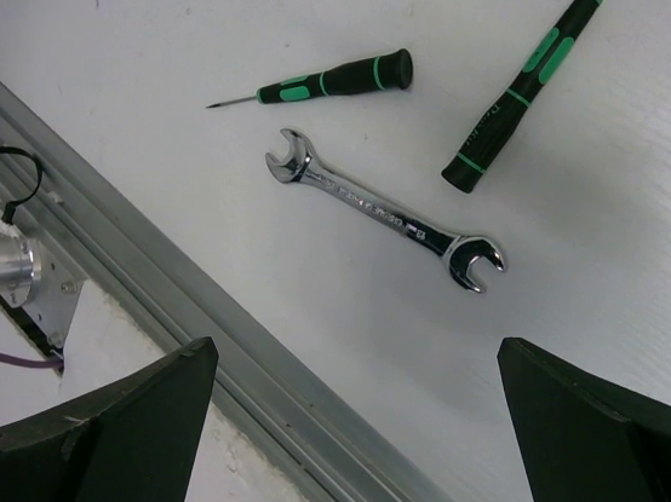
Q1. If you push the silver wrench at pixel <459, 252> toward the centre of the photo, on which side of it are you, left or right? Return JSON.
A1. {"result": "right"}

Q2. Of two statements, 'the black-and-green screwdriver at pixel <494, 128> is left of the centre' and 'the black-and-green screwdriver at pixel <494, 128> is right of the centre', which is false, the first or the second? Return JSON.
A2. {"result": "the first"}

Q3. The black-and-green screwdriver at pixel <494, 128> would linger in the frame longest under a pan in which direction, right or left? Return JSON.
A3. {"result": "right"}

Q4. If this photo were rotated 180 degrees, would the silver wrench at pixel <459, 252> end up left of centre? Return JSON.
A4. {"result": "yes"}

